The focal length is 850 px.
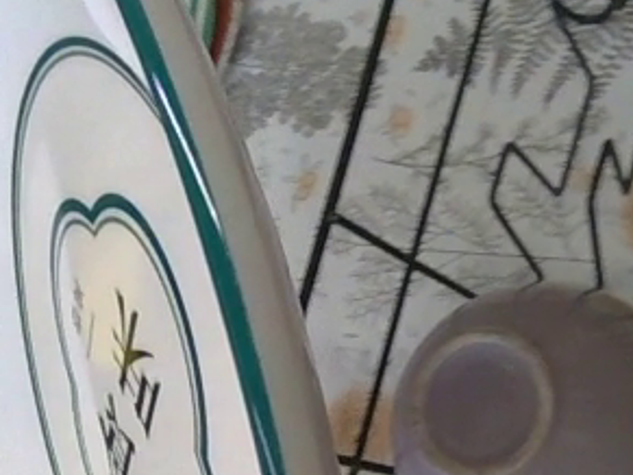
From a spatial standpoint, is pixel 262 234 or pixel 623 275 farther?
pixel 623 275

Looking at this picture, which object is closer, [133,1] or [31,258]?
[133,1]

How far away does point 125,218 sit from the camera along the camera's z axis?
13.4 centimetres

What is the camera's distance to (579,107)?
0.398 metres

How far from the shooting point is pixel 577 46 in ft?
1.345

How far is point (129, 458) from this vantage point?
0.159 meters

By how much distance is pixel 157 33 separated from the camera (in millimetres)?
67

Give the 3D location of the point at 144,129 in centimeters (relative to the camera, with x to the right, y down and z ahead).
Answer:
(-2.3, -1.4, 11.9)

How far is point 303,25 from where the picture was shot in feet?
1.717

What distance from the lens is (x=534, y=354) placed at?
0.878 feet

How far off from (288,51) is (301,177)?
0.089m

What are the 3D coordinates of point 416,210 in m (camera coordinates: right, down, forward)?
(0.050, -0.013, 0.429)

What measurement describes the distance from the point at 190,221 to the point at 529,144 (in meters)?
0.319

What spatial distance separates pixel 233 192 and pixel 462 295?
1.122ft

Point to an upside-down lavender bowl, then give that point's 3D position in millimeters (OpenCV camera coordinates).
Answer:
(555, 443), at (74, 63, 255)

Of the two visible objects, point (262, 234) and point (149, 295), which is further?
point (149, 295)

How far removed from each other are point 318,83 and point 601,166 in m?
0.181

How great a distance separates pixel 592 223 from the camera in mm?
373
